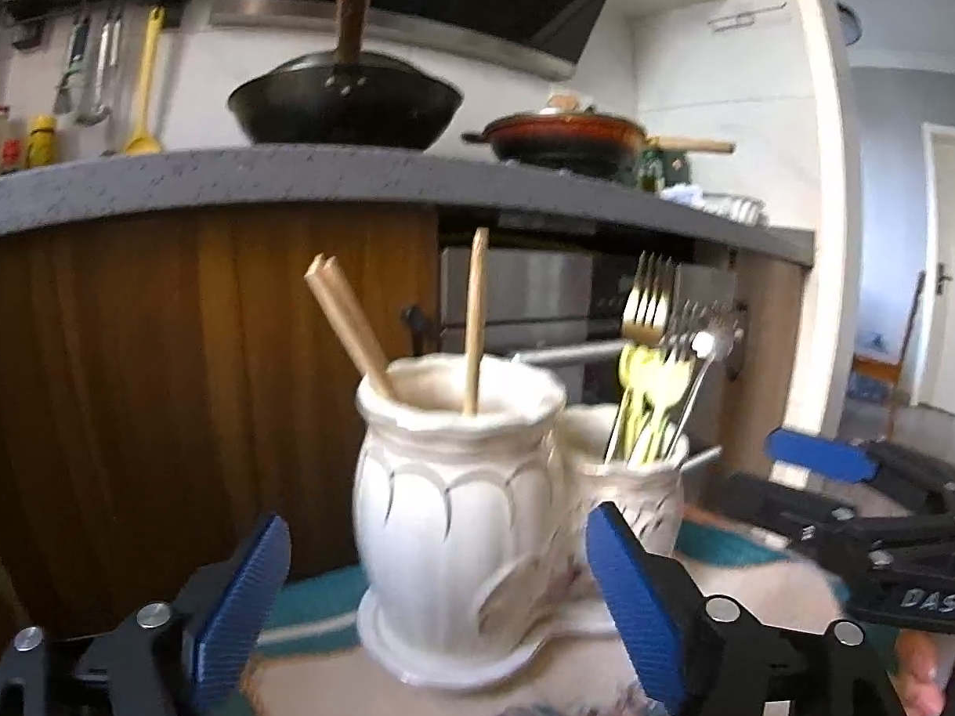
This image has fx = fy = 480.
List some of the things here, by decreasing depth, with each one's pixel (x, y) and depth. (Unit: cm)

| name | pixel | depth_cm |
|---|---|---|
| yellow spoon | [141, 142] | 67.6 |
| silver fork | [638, 304] | 29.5 |
| yellow spoon | [638, 363] | 26.2 |
| yellow spoon | [664, 383] | 25.0 |
| silver fork | [714, 343] | 22.9 |
| white ceramic utensil holder | [649, 498] | 20.9 |
| white ceramic utensil holder | [458, 519] | 17.2 |

